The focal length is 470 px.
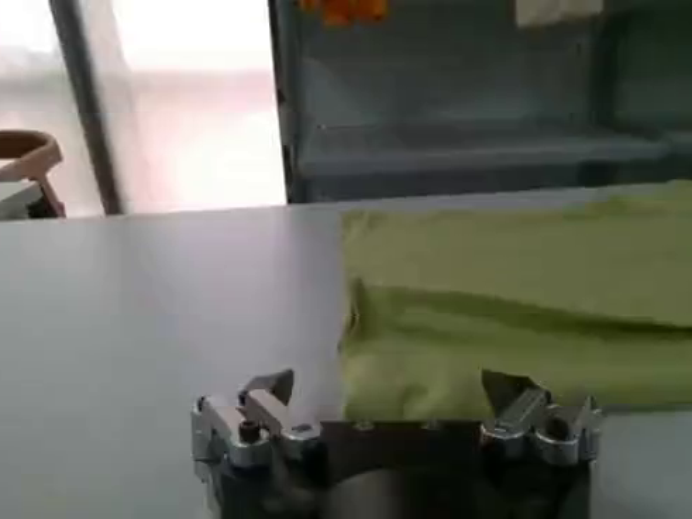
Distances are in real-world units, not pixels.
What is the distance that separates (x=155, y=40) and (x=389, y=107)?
2.591 ft

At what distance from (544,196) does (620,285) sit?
240mm

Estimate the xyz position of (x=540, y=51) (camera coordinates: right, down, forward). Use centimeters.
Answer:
(57.7, -61.5, 135.9)

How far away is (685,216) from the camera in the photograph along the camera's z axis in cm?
45.5

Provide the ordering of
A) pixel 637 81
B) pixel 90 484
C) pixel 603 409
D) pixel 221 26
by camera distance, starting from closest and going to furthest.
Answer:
pixel 90 484 < pixel 603 409 < pixel 637 81 < pixel 221 26

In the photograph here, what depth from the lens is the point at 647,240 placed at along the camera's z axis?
0.403 m

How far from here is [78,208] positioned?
5.690 ft

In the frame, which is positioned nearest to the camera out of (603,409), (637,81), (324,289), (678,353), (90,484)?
(90,484)

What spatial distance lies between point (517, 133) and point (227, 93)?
0.941 meters

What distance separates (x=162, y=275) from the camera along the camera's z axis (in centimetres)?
38.7

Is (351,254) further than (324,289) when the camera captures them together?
Yes

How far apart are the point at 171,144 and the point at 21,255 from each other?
4.256 feet

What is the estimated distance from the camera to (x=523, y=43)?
1347 mm

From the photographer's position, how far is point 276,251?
0.423 metres

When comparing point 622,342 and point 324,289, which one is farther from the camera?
point 324,289

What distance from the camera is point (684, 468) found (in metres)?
0.185

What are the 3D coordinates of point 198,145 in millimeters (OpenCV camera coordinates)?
(-514, -394, 1638)

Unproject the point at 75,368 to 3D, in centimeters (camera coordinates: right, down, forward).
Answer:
(-15.7, 6.4, 27.3)

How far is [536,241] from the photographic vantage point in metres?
0.414

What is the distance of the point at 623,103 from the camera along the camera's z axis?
131.9 cm

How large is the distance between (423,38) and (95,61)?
105.8cm

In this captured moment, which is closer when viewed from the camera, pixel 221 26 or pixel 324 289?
pixel 324 289

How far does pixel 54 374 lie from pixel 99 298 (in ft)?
0.310
